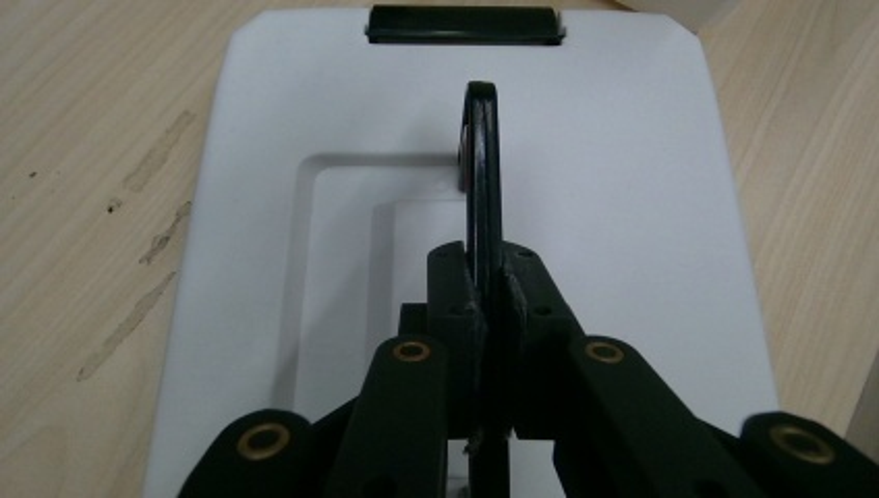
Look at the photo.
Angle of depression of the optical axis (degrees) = 78 degrees
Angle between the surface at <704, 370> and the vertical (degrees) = 82 degrees
